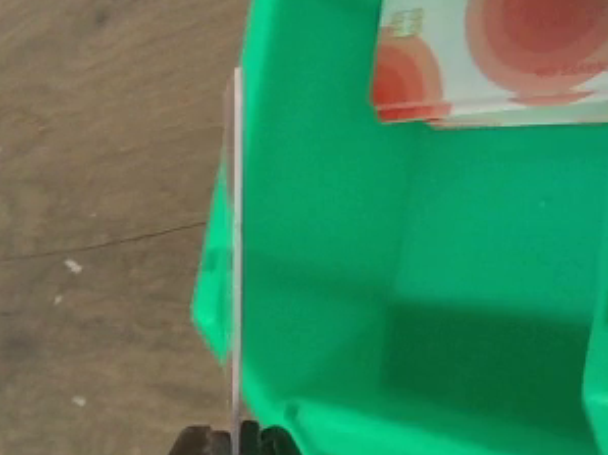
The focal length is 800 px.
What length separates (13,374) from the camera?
0.431 metres

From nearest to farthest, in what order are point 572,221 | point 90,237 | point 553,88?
point 553,88 < point 572,221 < point 90,237

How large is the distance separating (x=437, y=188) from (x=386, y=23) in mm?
57

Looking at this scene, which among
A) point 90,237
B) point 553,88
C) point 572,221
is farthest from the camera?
point 90,237

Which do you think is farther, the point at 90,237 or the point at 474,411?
the point at 90,237

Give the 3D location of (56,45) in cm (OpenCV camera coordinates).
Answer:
(-15.3, -11.2, 47.4)

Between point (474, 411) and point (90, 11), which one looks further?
point (90, 11)

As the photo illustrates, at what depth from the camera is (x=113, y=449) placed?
36.1cm

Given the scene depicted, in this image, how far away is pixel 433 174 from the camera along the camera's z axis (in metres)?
0.271

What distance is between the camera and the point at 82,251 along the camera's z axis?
16.06 inches

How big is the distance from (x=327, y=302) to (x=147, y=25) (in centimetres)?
22.4

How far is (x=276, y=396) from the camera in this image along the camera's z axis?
236 millimetres

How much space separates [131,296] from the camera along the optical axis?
37.4cm

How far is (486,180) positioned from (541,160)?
0.019 m

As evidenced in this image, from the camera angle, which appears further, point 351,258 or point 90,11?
point 90,11

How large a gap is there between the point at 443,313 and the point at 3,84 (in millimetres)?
373

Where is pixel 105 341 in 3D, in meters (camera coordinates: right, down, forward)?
(-0.096, 0.055, 0.380)

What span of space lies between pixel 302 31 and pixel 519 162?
0.078m

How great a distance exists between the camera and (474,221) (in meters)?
0.258

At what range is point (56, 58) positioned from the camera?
1.546 ft

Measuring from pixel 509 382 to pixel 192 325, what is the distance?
14.7 centimetres

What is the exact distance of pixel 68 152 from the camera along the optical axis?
0.438m

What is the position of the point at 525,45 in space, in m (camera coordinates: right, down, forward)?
(0.061, -0.050, 0.225)
